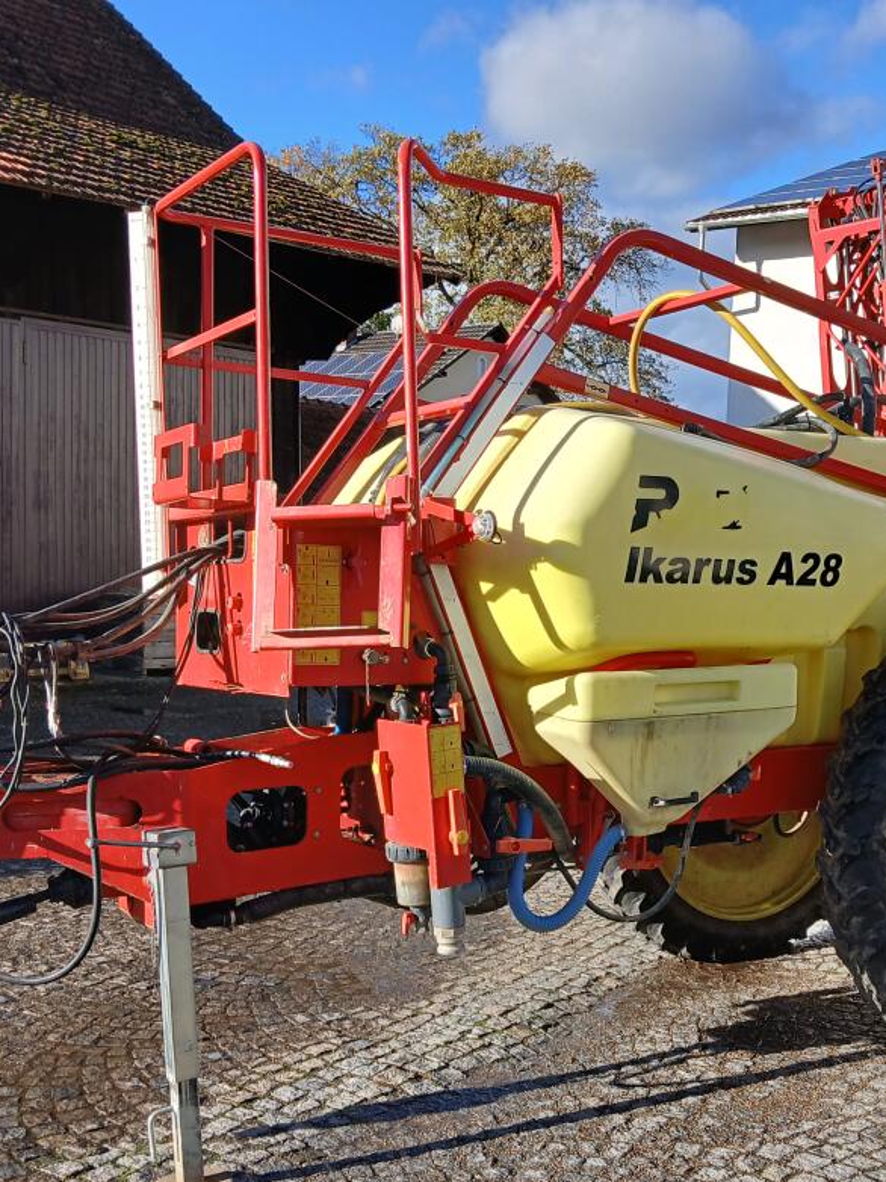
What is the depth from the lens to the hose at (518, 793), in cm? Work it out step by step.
Edges: (464, 756), (572, 851)
Real size parallel to the image plane ≈ 43.3 cm
Apparent size = sqrt((572 - 464)^2 + (851 - 756)^2) = 144 px
Focal length ≈ 1360 px
Depth = focal length * real size / apparent size = 1360 * 43.3 / 144 = 408.9 cm
